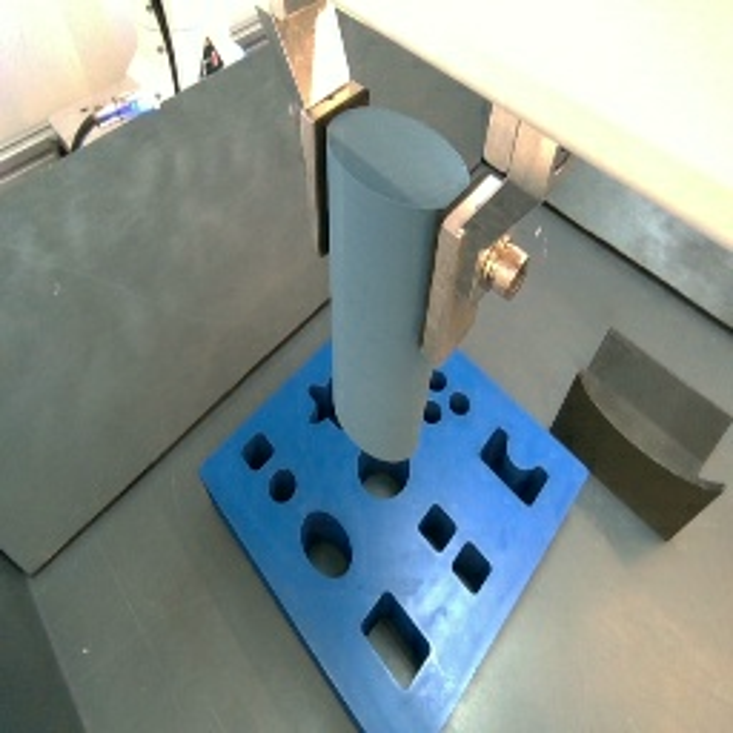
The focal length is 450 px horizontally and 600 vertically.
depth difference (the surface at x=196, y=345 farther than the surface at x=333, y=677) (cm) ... 14.0
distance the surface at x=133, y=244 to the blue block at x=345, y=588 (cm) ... 28.7
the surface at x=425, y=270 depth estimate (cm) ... 13.2
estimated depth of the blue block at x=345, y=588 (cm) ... 31.6
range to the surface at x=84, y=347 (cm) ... 37.8
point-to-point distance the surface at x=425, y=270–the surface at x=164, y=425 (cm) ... 35.4
